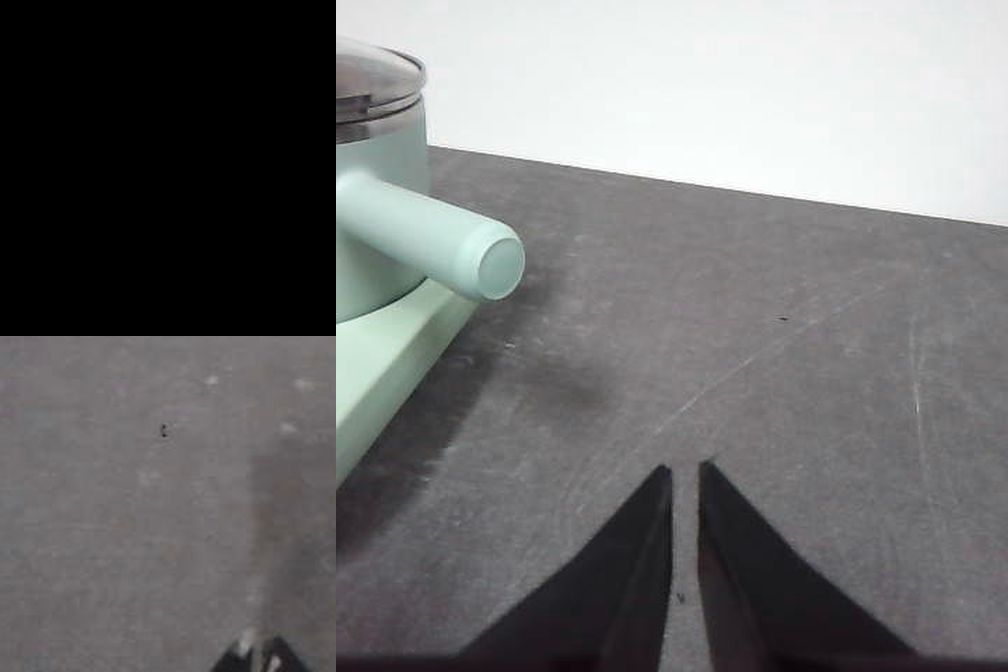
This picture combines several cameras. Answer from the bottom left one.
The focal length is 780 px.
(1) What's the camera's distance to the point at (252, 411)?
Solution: Approx. 49.4 cm.
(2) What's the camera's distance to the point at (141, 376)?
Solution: Approx. 53.7 cm.
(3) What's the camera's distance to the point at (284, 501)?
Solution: Approx. 40.5 cm.
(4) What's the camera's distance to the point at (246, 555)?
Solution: Approx. 36.4 cm.
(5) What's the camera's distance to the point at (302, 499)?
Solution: Approx. 40.5 cm.
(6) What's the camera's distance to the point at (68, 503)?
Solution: Approx. 39.9 cm.
